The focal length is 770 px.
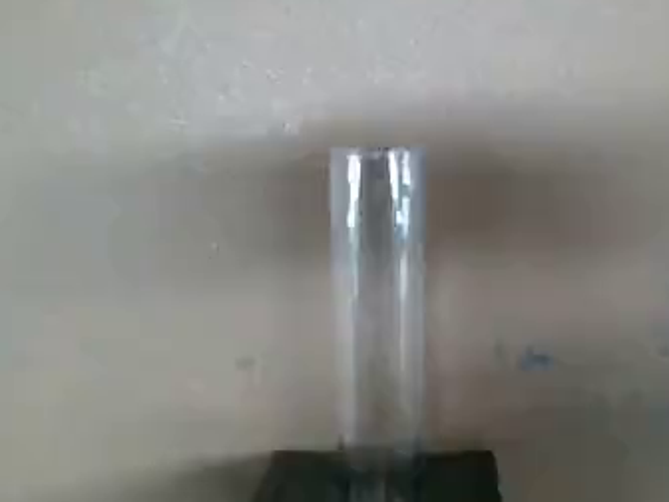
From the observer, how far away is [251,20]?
155 mm

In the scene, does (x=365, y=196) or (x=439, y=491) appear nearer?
(x=439, y=491)

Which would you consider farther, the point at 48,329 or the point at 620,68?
the point at 48,329

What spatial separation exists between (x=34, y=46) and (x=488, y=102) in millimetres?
91

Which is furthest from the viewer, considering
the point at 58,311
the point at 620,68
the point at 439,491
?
the point at 58,311

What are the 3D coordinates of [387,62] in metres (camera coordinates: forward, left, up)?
(0.153, -0.011, 0.037)

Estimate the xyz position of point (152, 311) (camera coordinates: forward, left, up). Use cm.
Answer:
(16.7, 3.7, -1.3)

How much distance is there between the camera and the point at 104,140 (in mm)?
162

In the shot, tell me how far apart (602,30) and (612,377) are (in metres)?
0.07

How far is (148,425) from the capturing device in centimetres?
17.1

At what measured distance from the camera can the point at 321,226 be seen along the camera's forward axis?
0.16m

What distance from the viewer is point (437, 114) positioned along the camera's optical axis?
15.3cm

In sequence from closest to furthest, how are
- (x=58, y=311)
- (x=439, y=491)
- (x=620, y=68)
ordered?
(x=439, y=491) → (x=620, y=68) → (x=58, y=311)

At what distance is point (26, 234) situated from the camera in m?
0.17

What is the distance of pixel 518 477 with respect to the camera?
0.16 m

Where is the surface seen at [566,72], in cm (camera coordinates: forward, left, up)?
(14.9, -4.6, 3.6)

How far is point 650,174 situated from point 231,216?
0.09 m

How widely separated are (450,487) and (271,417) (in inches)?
1.99

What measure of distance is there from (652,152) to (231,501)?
116 mm

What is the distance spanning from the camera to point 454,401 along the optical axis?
16.2 centimetres

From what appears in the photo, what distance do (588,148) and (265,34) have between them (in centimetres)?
6.8

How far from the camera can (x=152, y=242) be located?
164 millimetres

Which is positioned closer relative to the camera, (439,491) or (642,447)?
(439,491)
